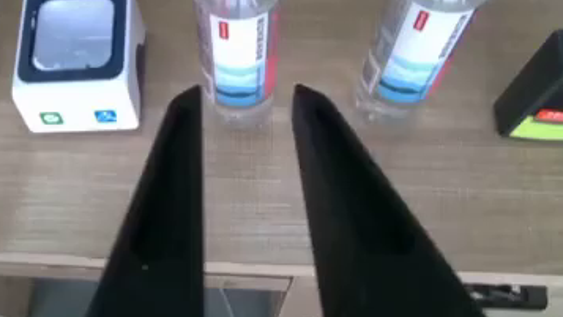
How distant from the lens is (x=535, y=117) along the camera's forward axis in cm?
41.5

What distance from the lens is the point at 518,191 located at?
1.438ft

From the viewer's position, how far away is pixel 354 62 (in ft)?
1.57

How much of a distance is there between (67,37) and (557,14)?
0.45 m

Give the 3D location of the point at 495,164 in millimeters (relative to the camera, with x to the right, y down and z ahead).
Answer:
(171, 4, 447)

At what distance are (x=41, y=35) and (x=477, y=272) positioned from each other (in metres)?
0.38

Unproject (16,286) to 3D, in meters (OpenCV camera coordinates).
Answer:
(-0.530, 0.258, 0.976)

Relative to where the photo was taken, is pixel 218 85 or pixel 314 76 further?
pixel 314 76

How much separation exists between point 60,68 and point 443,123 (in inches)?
12.60

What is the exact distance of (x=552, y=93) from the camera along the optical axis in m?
0.39

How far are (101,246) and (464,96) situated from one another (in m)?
0.33

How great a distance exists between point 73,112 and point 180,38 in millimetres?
132

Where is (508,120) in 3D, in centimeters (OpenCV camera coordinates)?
(17.7, -3.1, 43.7)

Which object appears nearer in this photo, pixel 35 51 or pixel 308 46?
pixel 35 51

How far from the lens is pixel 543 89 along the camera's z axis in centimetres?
39.0

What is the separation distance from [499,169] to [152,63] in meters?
0.31

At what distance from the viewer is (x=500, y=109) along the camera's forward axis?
45.3 cm

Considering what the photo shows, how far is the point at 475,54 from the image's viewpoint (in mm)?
495

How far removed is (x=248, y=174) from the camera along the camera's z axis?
0.42 metres

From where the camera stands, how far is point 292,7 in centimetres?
50.2
